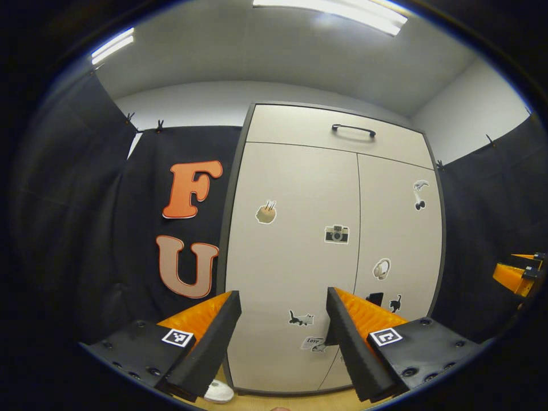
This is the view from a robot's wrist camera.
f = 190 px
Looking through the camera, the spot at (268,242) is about 33.0 centimetres away.
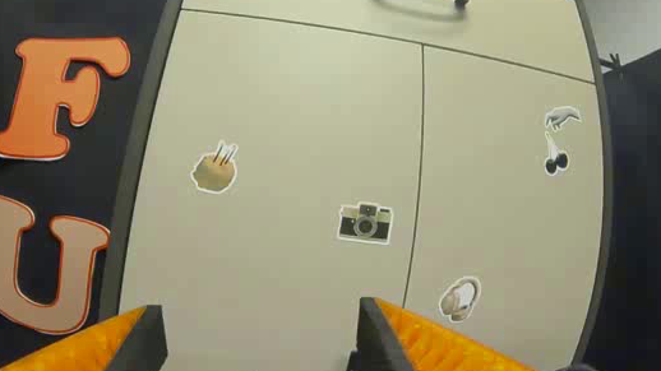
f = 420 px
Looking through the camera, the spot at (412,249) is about 37.2 centimetres away.
